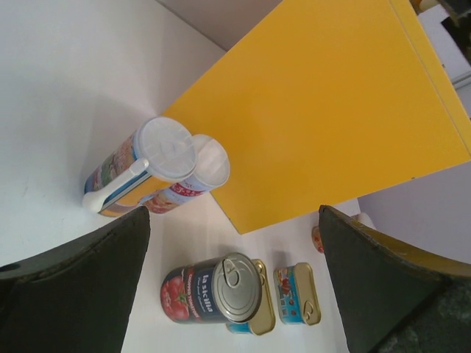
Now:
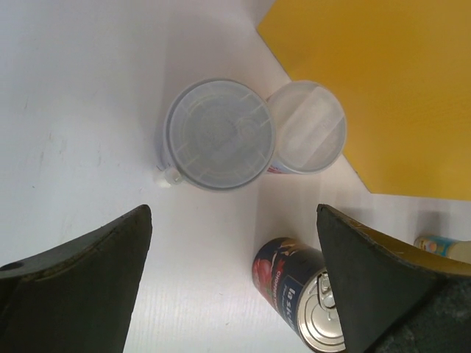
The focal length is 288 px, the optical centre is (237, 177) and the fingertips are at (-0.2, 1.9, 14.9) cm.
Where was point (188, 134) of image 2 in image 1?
[152, 142]
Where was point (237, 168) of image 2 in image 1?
[179, 165]
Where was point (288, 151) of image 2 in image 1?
[201, 169]
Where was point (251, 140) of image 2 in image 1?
[183, 154]
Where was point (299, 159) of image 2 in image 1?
[207, 176]
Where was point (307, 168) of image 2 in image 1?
[211, 183]
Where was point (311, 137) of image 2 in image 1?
[212, 164]
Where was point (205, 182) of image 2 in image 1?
[162, 169]
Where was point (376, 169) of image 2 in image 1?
[243, 211]
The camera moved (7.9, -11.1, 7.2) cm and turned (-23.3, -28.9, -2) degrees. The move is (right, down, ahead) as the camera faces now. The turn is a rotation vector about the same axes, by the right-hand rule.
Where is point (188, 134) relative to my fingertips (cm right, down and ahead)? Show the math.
Match in image 1: (152, 142)
Lens distortion: small
Corrected for the turn = (152, 142) rotated by (23.3, 28.9, 2) degrees = (305, 8)
Shift in y = 8 − 134 = -126 px
Pixels from centre = 8 − 177 = -169 px
Depth = (focal length × move down − pixels from centre × move ahead) ÷ shift = (288 × (-11.1) − (-169) × 7.2) ÷ (-126) = (-3196.8 − (-1216.8)) ÷ (-126) = -1980 ÷ (-126) = 15.7 cm
Right of the camera = (x − centre x) × depth ÷ focal length = (188 − 237) × 15.7 ÷ 288 = -2.7 cm
Down from the camera = (y − centre y) × depth ÷ focal length = (134 − 177) × 15.7 ÷ 288 = -2.3 cm
Offset = (right, down, depth) − fingertips = (-2.7, -2.3, 15.7) − (-0.2, 1.9, 14.9) = (-2.5, -4.2, 0.8) cm
Would closing now pinch that exact spot? no
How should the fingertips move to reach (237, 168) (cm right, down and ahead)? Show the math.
Match in image 1: (179, 165)
Lens distortion: small
Corrected for the turn = (179, 165) rotated by (23.3, 28.9, 2) degrees = (335, 34)
Shift in y = 34 − 168 = -134 px
Pixels from centre = 34 − 177 = -143 px
Depth = (focal length × move down − pixels from centre × move ahead) ÷ shift = (288 × (-11.1) − (-143) × 7.2) ÷ (-134) = (-3196.8 − (-1029.6)) ÷ (-134) = -2167.2 ÷ (-134) = 16.2 cm
Right of the camera = (x − centre x) × depth ÷ focal length = (237 − 237) × 16.2 ÷ 288 = 0.0 cm
Down from the camera = (y − centre y) × depth ÷ focal length = (168 − 177) × 16.2 ÷ 288 = -0.5 cm
Offset = (right, down, depth) − fingertips = (0.0, -0.5, 16.2) − (-0.2, 1.9, 14.9) = (0.2, -2.4, 1.3) cm
Would closing now pinch that exact spot? no
